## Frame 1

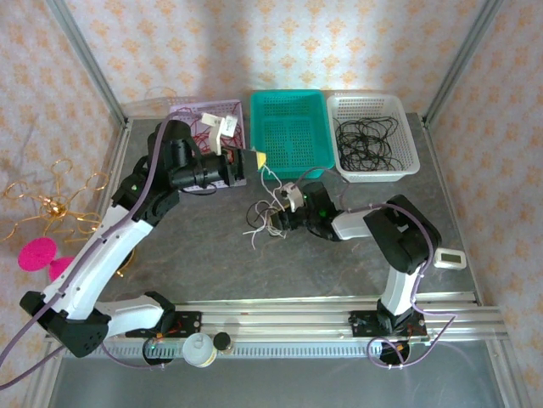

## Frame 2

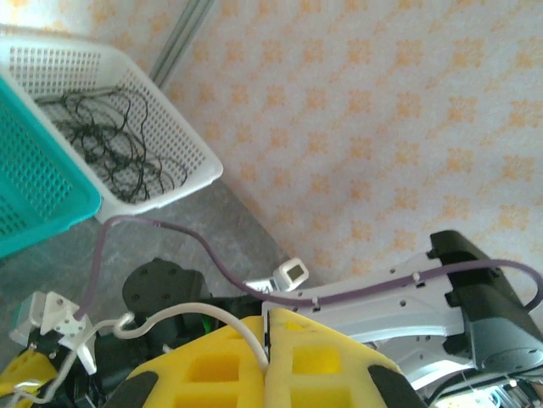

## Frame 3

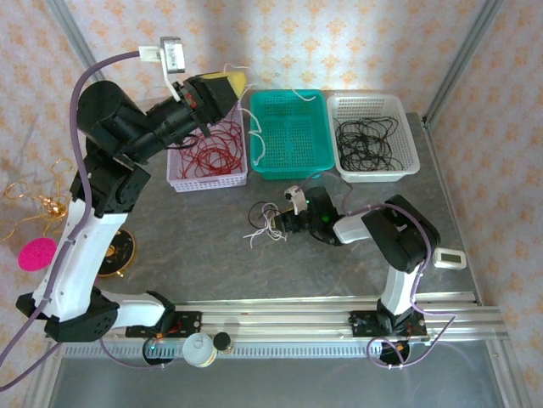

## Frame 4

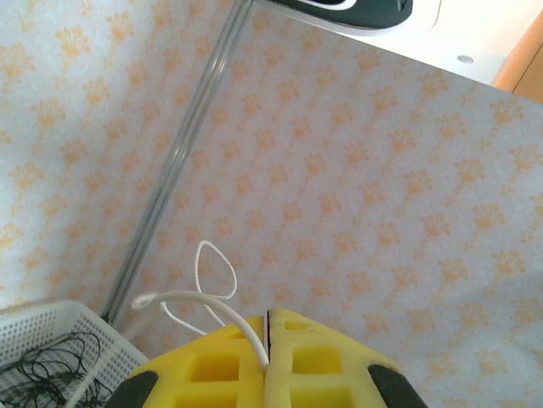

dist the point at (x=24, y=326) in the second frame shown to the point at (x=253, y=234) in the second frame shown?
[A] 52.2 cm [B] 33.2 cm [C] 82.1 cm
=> [A]
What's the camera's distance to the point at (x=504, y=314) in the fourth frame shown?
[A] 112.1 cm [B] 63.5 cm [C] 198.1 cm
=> [B]
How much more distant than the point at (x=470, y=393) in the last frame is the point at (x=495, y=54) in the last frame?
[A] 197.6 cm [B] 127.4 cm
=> [A]
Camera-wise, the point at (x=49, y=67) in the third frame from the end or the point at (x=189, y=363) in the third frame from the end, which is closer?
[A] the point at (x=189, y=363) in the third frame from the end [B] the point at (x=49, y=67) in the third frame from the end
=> [A]
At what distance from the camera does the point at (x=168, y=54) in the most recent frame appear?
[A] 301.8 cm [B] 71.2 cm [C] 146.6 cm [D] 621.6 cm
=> [B]
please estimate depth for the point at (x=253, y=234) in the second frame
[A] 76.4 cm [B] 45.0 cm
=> [A]
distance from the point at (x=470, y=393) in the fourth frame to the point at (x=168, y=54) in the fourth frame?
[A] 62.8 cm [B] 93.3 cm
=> [B]
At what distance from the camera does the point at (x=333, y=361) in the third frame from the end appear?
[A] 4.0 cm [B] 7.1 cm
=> [B]
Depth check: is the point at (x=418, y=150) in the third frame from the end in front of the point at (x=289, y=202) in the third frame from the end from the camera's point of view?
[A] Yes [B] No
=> [A]
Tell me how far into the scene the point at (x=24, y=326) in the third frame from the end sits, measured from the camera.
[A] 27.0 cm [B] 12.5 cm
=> [A]
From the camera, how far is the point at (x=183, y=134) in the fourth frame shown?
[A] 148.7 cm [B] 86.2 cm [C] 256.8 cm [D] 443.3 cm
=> [B]
